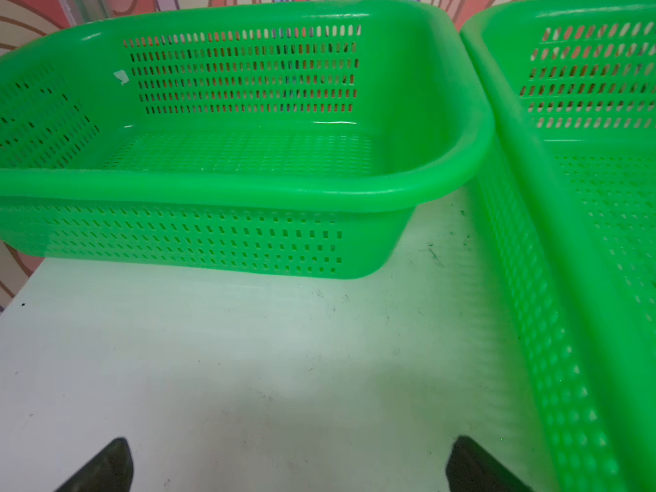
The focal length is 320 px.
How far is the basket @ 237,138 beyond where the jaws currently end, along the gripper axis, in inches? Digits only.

12.3

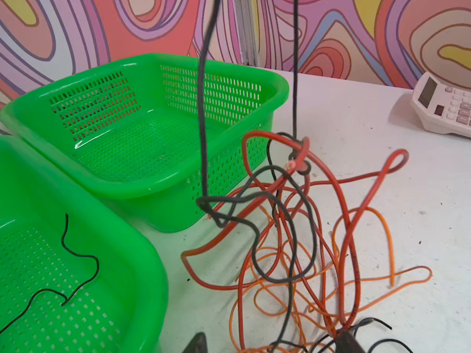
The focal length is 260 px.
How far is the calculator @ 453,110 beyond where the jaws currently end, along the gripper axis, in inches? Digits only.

13.5

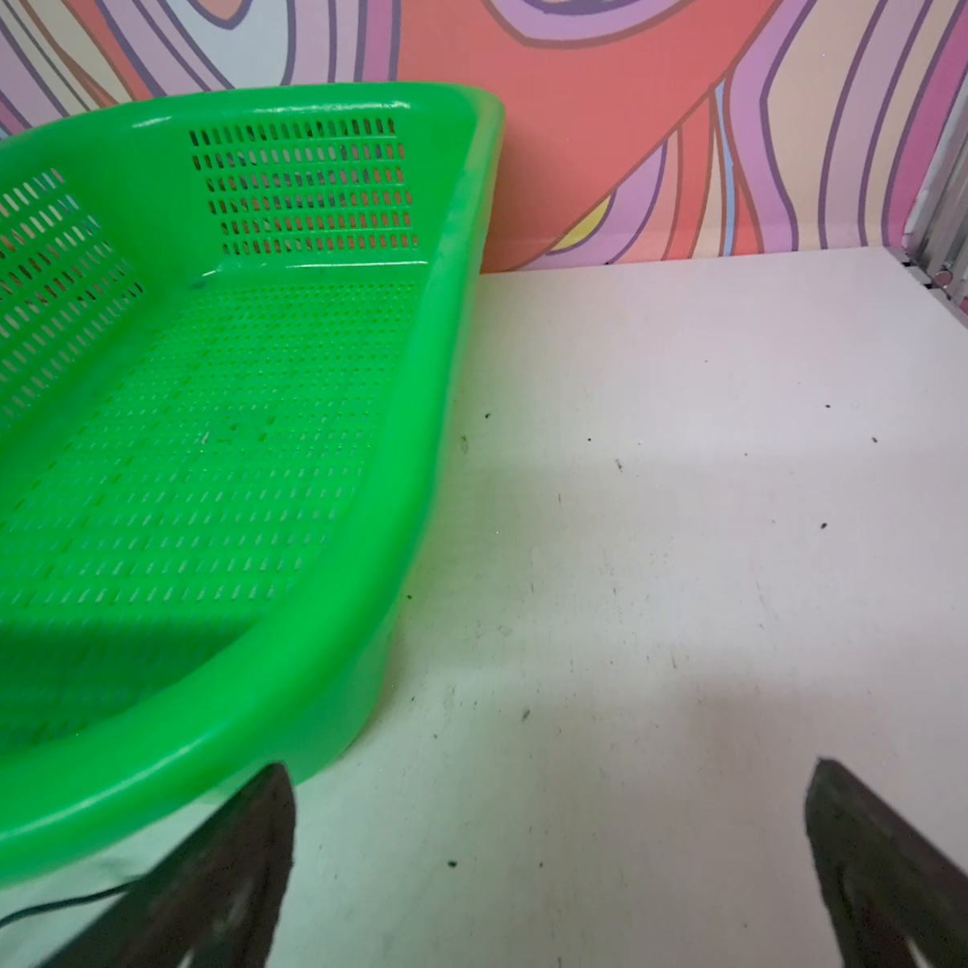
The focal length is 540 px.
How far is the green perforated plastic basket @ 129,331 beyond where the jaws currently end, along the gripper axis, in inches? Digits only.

10.7

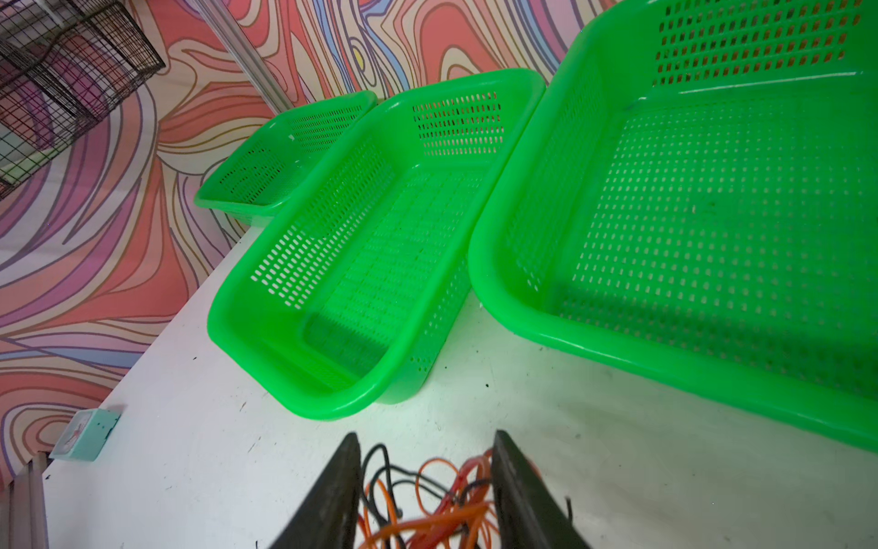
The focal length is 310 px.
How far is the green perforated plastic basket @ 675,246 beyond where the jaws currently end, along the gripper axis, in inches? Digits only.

6.5

